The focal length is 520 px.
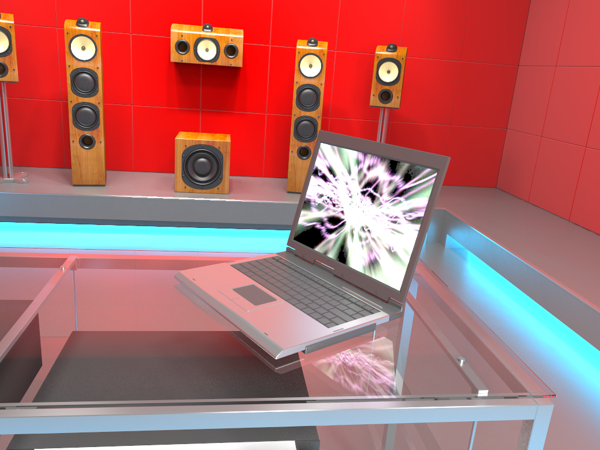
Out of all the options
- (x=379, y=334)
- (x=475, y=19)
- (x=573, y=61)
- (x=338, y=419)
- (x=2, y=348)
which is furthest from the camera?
(x=475, y=19)

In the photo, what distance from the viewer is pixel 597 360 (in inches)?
87.4

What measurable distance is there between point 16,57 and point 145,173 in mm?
1151

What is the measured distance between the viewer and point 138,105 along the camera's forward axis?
3.87 metres

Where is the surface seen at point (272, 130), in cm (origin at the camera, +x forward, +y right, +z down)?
(405, -21, -73)

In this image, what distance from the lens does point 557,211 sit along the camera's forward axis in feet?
11.9

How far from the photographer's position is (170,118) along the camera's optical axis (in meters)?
3.92

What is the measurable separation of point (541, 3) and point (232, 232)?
2858 millimetres

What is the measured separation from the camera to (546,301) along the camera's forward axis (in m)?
2.44

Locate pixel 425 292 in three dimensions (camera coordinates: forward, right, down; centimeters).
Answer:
(103, 25, 13)

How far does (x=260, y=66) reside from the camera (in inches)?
154

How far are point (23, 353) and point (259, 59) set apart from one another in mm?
3468

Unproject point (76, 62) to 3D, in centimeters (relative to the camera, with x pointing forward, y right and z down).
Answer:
(322, -138, -100)

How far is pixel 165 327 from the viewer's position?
82 centimetres

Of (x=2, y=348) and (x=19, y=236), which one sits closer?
(x=2, y=348)

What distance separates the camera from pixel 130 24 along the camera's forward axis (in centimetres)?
370

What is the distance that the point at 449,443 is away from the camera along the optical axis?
1.64m

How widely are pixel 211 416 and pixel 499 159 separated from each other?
4.21 meters

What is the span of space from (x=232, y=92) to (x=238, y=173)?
0.63 metres

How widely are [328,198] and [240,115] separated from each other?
3063mm

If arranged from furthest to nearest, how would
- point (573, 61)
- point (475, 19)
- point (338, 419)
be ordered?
point (475, 19) > point (573, 61) > point (338, 419)

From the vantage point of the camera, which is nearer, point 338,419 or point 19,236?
point 338,419
